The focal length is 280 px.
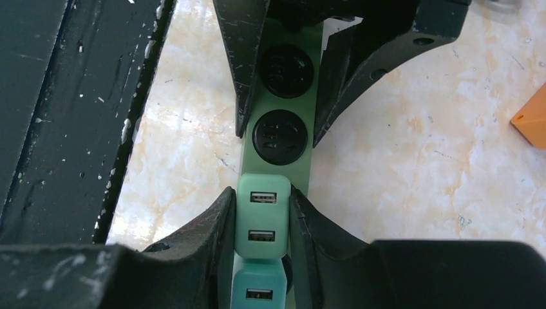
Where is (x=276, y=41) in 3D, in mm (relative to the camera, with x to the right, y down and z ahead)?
(2, -77, 186)

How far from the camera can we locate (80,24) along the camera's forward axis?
202 mm

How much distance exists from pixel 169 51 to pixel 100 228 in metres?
0.139

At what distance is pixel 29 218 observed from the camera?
0.192m

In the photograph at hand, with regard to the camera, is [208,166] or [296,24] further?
[208,166]

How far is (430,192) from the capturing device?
0.733 feet

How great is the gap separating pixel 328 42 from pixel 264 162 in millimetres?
91

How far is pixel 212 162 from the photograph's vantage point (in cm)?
20.9

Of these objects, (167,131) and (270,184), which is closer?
(270,184)

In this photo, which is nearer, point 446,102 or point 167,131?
point 167,131

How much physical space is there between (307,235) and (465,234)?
0.674 feet

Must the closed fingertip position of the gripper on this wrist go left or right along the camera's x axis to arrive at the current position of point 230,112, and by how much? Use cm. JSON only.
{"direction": "left", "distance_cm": 2.9}

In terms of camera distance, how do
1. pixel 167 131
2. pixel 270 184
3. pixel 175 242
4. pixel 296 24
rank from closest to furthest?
1. pixel 175 242
2. pixel 270 184
3. pixel 296 24
4. pixel 167 131

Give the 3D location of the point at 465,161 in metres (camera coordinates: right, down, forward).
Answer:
(0.158, 0.004, 0.228)

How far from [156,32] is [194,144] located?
0.294 ft

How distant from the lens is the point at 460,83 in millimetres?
231

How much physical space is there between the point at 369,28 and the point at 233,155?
125 millimetres

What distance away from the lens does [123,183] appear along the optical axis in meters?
0.202

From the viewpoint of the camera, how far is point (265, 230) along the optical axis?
130 millimetres

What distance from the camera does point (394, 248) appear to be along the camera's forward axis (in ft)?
0.112

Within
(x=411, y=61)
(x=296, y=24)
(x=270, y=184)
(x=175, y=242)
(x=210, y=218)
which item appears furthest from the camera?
(x=411, y=61)

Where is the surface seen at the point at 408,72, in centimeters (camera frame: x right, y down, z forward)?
(11.1, -6.9, 22.7)

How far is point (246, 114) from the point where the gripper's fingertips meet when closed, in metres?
0.054

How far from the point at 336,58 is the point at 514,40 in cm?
19.0

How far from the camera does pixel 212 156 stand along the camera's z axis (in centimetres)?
20.9

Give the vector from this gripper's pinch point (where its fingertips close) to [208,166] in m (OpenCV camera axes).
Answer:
(-0.045, -0.013, 0.059)

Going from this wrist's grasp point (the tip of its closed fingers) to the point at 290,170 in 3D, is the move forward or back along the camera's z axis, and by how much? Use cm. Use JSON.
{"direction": "forward", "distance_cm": 3.4}
